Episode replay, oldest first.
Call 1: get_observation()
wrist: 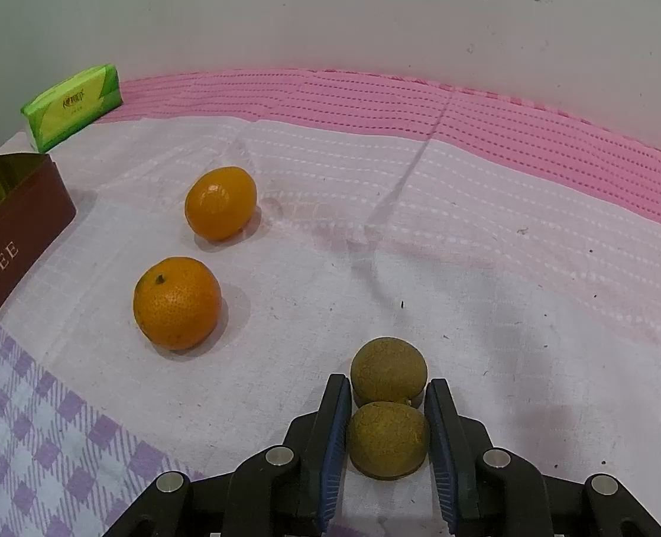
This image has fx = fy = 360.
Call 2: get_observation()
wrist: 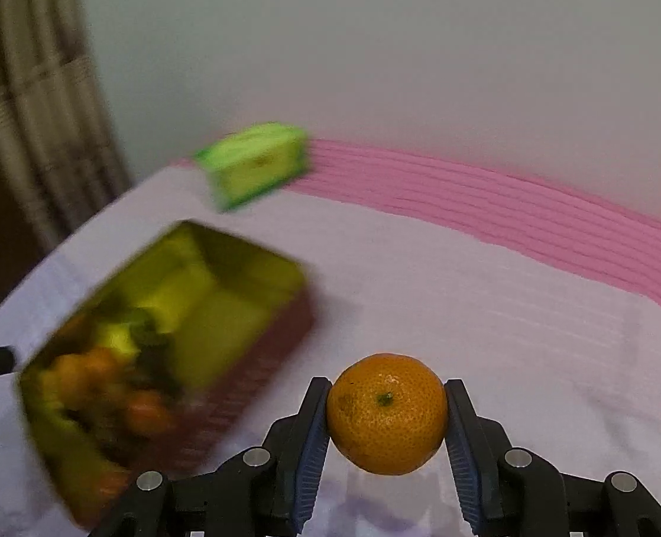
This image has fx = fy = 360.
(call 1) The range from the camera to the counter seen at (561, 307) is 142 millimetres.
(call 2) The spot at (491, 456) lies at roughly 71 millimetres from the camera.
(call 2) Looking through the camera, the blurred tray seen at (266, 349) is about 229 millimetres away.
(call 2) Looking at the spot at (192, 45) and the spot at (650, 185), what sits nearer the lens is the spot at (650, 185).
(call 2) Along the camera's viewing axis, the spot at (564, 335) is 224 millimetres out.
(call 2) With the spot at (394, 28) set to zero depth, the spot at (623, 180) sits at -75 millimetres.
